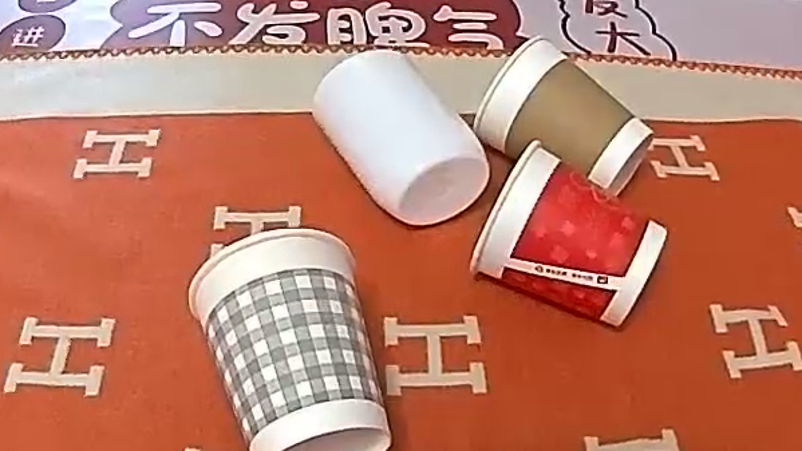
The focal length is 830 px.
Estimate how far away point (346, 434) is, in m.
0.367
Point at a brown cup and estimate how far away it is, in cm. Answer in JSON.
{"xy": [561, 115], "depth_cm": 50.5}
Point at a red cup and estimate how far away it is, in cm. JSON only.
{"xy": [568, 238], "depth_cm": 42.5}
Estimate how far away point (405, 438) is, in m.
0.406
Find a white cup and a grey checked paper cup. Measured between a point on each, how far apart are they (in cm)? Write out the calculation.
White cup: pixel (401, 135), depth ~ 49.6 cm
Grey checked paper cup: pixel (293, 356), depth ~ 36.0 cm
Difference across the image ~ 13.2 cm
Depth difference = 49.6 - 36.0 = 13.6 cm
Distance = sqrt(difference across the image**2 + depth difference**2) = sqrt(13.2**2 + 13.6**2) = 19.0 cm
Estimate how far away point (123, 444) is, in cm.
39.9
